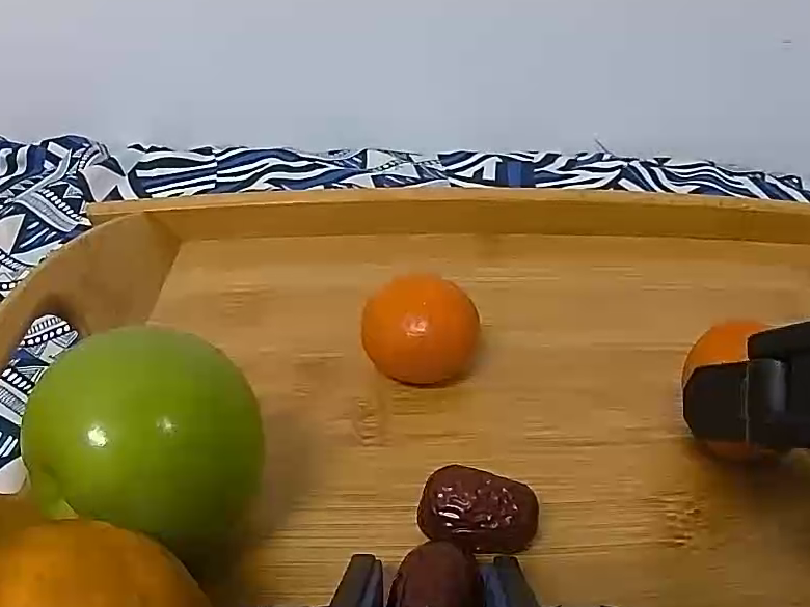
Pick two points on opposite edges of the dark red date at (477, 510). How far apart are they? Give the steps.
Actual size ≈ 2.8 cm
Edges: (421, 494), (537, 528)
Size in the image = √((537 − 421)² + (528 − 494)²) = 121 px
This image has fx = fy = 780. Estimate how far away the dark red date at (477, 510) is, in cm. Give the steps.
Depth = focal length × actual size ÷ size in the image = 780 × 2.8 ÷ 121 = 18.0 cm
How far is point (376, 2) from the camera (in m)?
0.421
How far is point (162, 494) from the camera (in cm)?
14.7
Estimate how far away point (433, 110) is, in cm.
46.6
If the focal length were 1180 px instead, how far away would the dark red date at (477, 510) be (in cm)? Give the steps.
Depth = focal length × actual size ÷ size in the image = 1180 × 2.8 ÷ 121 = 27.3 cm
